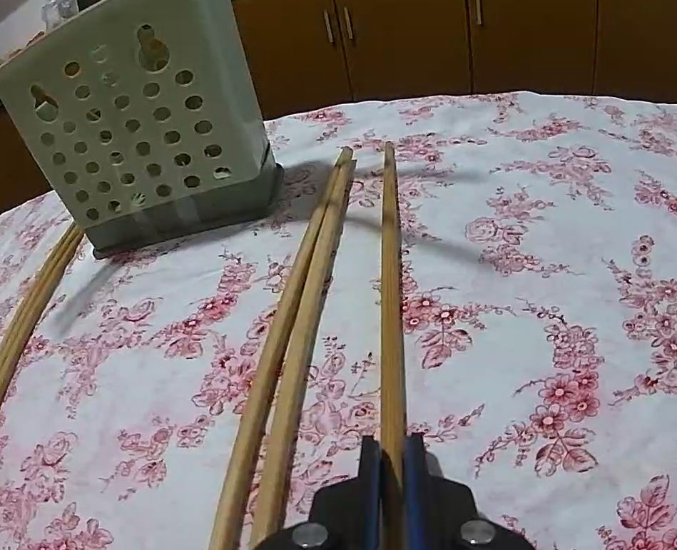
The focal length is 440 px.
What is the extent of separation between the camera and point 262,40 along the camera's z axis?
1.215 metres

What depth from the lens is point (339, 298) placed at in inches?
7.14

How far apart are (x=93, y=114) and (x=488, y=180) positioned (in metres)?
0.214

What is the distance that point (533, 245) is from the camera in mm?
183

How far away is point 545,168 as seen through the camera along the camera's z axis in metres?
0.231

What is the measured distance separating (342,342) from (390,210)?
8.1 cm

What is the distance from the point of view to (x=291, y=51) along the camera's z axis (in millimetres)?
1240

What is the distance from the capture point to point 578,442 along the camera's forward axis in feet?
0.371

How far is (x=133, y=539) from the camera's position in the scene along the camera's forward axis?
11.9 centimetres

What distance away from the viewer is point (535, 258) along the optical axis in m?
0.177

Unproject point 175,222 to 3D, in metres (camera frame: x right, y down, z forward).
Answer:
(-0.095, -0.033, 0.244)

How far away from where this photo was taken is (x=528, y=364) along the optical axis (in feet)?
0.455

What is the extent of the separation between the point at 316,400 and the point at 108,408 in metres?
0.095

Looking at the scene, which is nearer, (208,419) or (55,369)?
(208,419)

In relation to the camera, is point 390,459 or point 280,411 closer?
point 390,459

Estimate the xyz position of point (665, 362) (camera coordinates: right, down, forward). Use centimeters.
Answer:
(11.8, 2.8, 12.4)

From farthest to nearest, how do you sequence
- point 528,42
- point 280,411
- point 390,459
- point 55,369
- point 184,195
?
1. point 528,42
2. point 184,195
3. point 55,369
4. point 280,411
5. point 390,459

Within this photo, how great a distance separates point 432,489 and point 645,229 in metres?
0.176

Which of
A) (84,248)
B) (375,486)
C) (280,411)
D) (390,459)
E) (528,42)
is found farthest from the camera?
(528,42)

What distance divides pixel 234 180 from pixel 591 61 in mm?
1401

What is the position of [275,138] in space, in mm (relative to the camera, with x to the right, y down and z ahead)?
(-49, -104, 320)

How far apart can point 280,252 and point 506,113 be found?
0.664ft

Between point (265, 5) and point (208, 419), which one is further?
point (265, 5)
